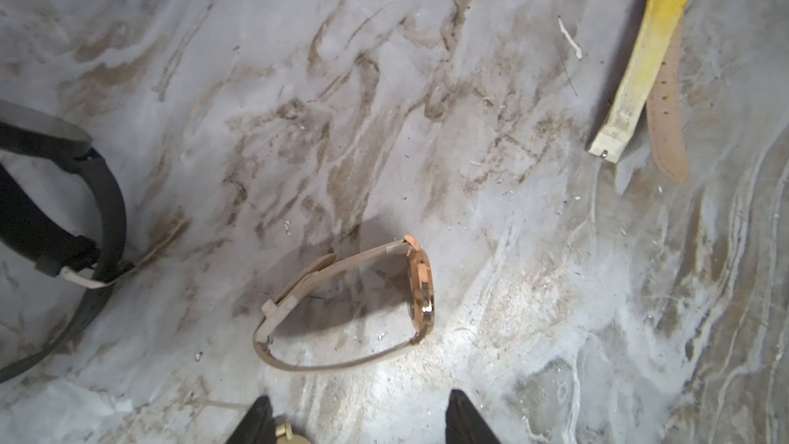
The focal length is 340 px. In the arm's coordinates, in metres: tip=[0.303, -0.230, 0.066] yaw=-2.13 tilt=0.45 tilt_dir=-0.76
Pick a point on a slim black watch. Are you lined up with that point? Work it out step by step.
Slim black watch: pixel (5, 128)
Where the gripper would land: (342, 338)
Offset right in the image ≈ -0.101 m
Offset up in the image ≈ 0.074 m
Image right, in the arm's axes = (cos(yaw), sin(yaw)) = (cos(-2.13), sin(-2.13)) = (-0.531, -0.848)
Image up, in the arm's axes = (-sin(yaw), cos(yaw)) = (0.848, -0.531)
Move = offset right · image right + offset up · image up = -0.101 · (-0.531, -0.848) + 0.074 · (0.848, -0.531) = (0.116, 0.046) m
Goal = tip + move = (0.303, -0.230) + (0.116, 0.046) = (0.419, -0.184) m
Length of the move = √(0.116² + 0.046²) = 0.125 m
Lined up (within 0.02 m)? 0.125 ≥ 0.02, so no
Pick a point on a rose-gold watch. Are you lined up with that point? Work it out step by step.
Rose-gold watch: pixel (421, 291)
Where the gripper would land: (342, 338)
Offset right in the image ≈ 0.027 m
Offset up in the image ≈ 0.024 m
Image right, in the arm's axes = (cos(yaw), sin(yaw)) = (cos(-2.13), sin(-2.13)) = (-0.531, -0.848)
Image up, in the arm's axes = (-sin(yaw), cos(yaw)) = (0.848, -0.531)
Move = offset right · image right + offset up · image up = 0.027 · (-0.531, -0.848) + 0.024 · (0.848, -0.531) = (0.006, -0.036) m
Goal = tip + move = (0.303, -0.230) + (0.006, -0.036) = (0.309, -0.266) m
Length of the move = √(0.006² + (-0.036)²) = 0.036 m
Lined up (within 0.02 m)? 0.036 ≥ 0.02, so no
